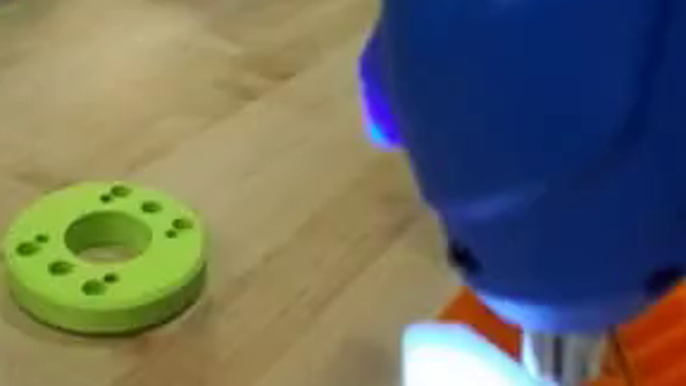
the surface at [222, 372]/the surface at [160, 32] closer to camera:
The surface at [222, 372]
the surface at [79, 203] to the surface at [101, 296] straight line:
2.5 in
range to the surface at [79, 203]:
16.1 in
the surface at [117, 237] range from camera:
16.3 in
depth reading for the surface at [327, 296]:
16.2 in
depth reading for the surface at [101, 296]:
14.3 in
